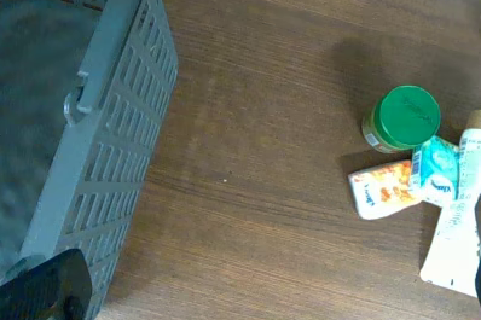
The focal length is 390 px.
For the next grasp on the small teal packet, shift left or shift right?
Right, I think.
How far in front of the end effector tip, along its axis, is the small teal packet?
About 31.0 centimetres.
